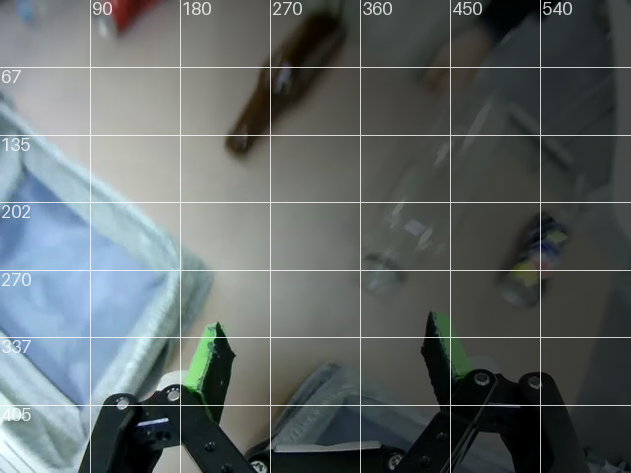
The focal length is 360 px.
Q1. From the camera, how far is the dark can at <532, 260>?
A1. about 13.0 in

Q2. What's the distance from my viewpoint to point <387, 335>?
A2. about 13.2 in

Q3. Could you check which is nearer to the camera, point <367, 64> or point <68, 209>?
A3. point <68, 209>

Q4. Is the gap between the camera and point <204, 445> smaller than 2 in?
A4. no

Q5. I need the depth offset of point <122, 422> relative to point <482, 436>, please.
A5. about -9.4 in

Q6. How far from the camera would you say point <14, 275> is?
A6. about 10.9 in

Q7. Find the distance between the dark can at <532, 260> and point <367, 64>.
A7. about 11.6 in

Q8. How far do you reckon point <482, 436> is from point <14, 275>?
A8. about 20.8 in

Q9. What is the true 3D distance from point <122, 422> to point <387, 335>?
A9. about 11.1 in

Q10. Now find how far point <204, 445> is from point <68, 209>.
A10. about 12.7 in

